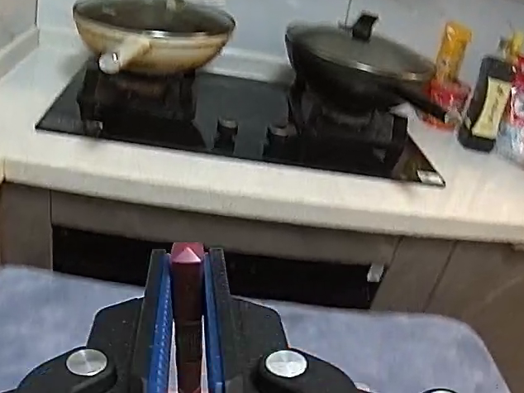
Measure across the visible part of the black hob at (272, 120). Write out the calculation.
True size ≈ 72.0 cm
Edge pixels: (63, 91), (413, 140)
Apparent size = √((413 - 63)² + (140 - 91)²) = 353 px
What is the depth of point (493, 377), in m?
0.524
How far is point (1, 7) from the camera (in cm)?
101.8
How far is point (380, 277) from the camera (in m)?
0.853
